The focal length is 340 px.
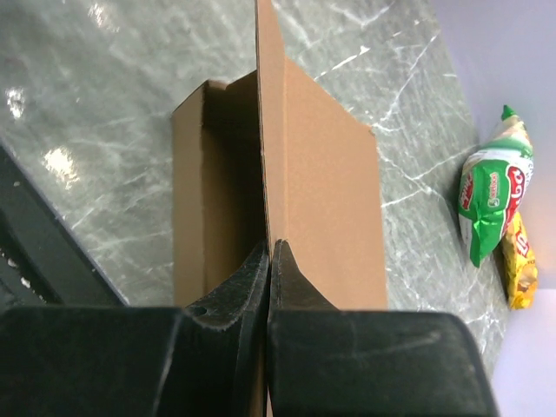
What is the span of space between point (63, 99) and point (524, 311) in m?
0.897

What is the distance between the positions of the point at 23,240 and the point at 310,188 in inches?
6.96

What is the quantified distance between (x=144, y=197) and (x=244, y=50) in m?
0.176

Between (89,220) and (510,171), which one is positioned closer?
(89,220)

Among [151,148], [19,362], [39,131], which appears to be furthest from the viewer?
[151,148]

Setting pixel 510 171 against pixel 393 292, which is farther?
pixel 510 171

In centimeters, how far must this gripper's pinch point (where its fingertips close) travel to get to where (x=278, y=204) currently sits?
2.0

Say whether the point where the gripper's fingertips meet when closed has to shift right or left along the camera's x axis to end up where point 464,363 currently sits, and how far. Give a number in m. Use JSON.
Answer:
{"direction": "right", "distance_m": 0.022}

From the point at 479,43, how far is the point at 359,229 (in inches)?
22.13

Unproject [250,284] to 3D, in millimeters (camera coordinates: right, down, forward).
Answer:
(-9, 22, 95)

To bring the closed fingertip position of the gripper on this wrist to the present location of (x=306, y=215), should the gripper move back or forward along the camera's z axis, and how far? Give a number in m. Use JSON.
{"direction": "forward", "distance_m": 0.056}

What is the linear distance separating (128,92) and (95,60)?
29mm

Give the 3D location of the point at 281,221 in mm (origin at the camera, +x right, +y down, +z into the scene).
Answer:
(-1, 7, 157)

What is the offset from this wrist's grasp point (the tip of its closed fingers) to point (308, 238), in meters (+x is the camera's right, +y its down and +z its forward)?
(0.020, 0.001, 0.056)

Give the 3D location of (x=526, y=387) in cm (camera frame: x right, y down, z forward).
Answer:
(43.0, 32.2, 60.0)

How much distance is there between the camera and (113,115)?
0.243 metres

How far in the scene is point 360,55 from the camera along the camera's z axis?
45.8 centimetres

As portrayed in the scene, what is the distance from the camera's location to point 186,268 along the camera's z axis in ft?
0.793

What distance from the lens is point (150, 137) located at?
0.850 ft

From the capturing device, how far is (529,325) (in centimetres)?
70.5

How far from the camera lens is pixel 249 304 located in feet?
0.263

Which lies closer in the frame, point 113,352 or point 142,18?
point 113,352

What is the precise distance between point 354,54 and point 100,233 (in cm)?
37.7

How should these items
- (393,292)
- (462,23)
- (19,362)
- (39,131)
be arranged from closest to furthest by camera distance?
(19,362)
(39,131)
(393,292)
(462,23)

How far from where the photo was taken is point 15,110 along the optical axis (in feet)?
0.678

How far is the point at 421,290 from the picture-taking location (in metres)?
0.486

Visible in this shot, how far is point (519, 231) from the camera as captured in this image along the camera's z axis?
2.233 ft
